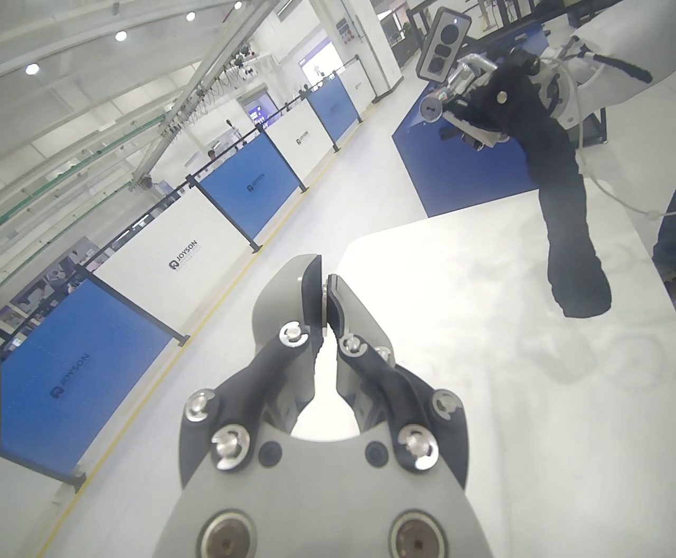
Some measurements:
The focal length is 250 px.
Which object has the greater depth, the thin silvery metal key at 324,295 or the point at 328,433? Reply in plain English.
The point at 328,433 is the more distant one.
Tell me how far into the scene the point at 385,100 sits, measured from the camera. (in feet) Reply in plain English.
18 ft, roughly.
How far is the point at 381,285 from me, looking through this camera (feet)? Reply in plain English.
Somewhere near 2 ft.
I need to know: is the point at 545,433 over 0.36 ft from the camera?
yes
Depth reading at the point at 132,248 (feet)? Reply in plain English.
About 9 ft from the camera.
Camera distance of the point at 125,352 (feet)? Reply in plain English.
9 ft from the camera.
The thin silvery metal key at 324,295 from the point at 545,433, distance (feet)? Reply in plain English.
Looks like 1 ft.
